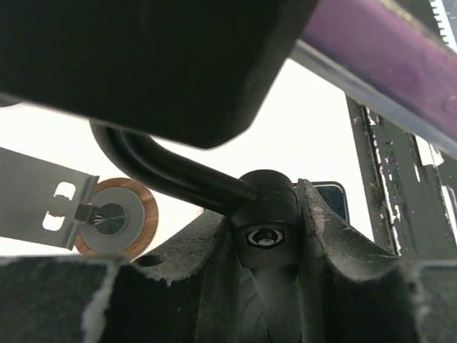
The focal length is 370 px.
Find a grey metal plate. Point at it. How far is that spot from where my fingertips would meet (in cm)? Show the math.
Where the fingertips would meet: at (270, 188), depth ≈ 14.9 cm
Grey metal plate: at (8, 188), depth ≈ 29.7 cm
Ahead = object depth - fingertip depth = 29.7 - 14.9 = 14.8 cm
Right of the fingertips ≈ -21.6 cm
Down from the fingertips ≈ 1.9 cm
Total distance = sqrt(ahead^2 + right^2 + down^2) = sqrt(14.8^2 + (-21.6)^2 + 1.9^2) = 26.3 cm
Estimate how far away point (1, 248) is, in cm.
39.2
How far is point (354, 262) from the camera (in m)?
0.071
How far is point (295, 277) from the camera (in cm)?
11.9
